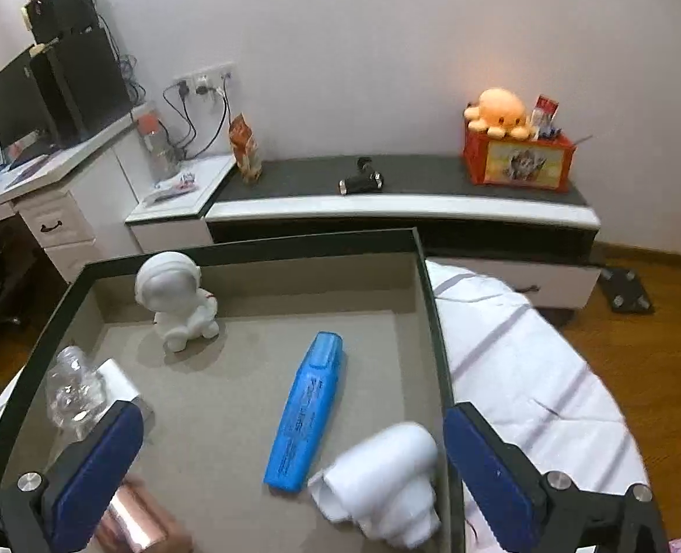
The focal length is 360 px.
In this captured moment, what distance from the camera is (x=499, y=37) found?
864 mm

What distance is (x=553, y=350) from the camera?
0.222 m

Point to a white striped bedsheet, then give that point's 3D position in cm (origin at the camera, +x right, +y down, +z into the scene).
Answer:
[520,370], at (12.2, 5.9, 21.3)

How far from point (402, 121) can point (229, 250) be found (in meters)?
1.037

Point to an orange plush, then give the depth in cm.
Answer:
(501, 112), 85.1 cm

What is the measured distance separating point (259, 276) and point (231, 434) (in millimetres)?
119

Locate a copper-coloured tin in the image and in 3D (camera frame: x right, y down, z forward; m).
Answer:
(139, 531), at (-0.089, 0.118, 0.116)

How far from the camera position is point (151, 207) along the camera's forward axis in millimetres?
1054

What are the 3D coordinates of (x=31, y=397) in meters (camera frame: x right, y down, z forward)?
(-0.221, 0.085, 0.177)

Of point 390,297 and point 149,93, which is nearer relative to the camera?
point 390,297

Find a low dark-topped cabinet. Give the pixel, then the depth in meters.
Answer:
(414, 184), 1.024 meters

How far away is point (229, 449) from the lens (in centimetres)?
19.2

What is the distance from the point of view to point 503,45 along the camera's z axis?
0.881m

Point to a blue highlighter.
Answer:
(307, 411)

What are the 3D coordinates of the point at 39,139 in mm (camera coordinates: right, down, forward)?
(-1303, -661, 1106)

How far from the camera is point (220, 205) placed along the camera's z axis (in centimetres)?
104.8

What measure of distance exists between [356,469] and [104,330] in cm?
26.3

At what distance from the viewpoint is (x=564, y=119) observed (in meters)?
0.995

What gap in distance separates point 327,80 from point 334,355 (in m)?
1.074

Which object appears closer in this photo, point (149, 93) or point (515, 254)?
point (515, 254)

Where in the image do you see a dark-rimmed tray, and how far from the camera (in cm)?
(437, 346), 18.1 cm

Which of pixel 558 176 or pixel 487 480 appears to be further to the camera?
pixel 558 176

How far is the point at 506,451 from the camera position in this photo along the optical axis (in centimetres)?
7.9
